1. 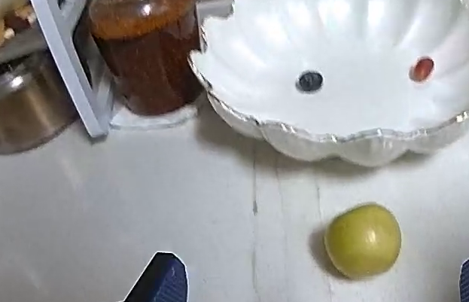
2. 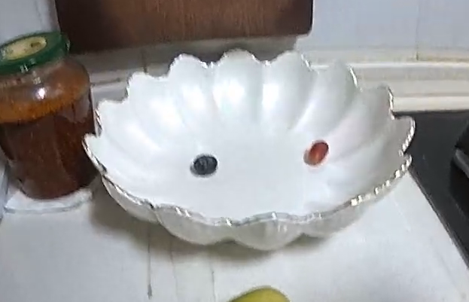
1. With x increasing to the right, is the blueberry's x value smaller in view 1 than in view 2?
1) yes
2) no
2) no
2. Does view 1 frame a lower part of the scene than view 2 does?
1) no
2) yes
2) yes
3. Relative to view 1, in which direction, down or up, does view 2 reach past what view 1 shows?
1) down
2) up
2) up
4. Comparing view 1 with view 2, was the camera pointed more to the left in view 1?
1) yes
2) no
1) yes
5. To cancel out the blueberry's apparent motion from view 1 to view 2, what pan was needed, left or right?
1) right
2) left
2) left
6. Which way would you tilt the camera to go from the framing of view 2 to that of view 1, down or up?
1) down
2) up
1) down
